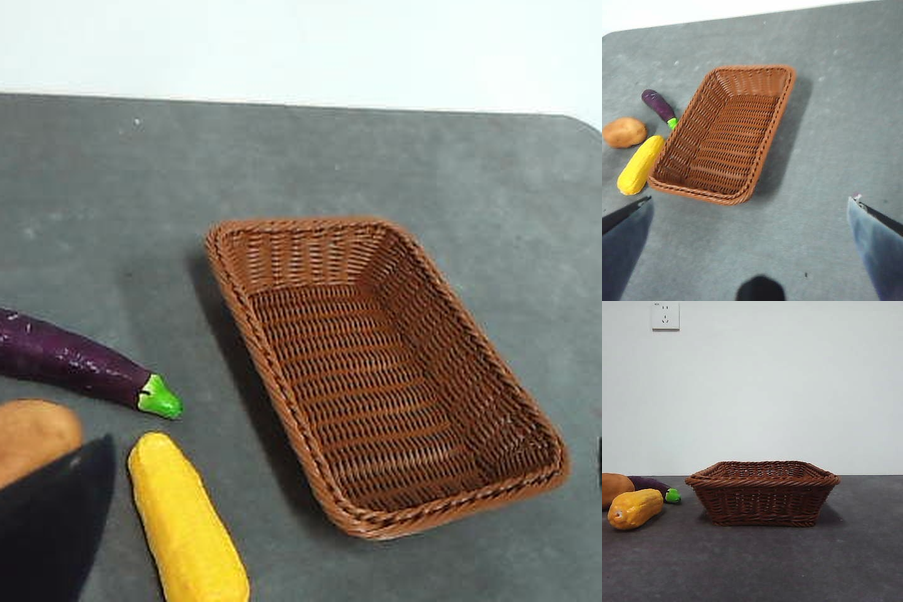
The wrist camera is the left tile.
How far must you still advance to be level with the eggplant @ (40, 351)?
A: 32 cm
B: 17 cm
A: 32 cm
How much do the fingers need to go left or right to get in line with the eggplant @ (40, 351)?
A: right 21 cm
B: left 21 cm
B: left 21 cm
